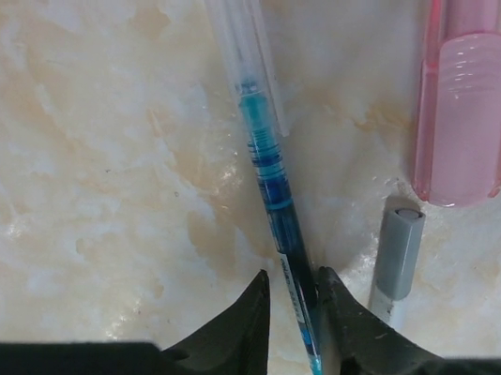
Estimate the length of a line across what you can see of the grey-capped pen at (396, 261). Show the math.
Physical span ~ 1.3 cm
Edges: (376, 258), (415, 265)
Span in pixels = sqrt((415 - 376)**2 + (265 - 258)**2) = 40 px
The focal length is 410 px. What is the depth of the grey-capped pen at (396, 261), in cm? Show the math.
Distance from the camera = focal length * physical span / span in pixels = 410 * 1.3 / 40 = 13.3 cm
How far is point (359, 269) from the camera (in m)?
0.150
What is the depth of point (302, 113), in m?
0.127
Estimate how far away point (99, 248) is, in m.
0.149
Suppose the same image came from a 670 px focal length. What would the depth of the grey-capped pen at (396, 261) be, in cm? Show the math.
Distance from the camera = focal length * physical span / span in pixels = 670 * 1.3 / 40 = 21.8 cm
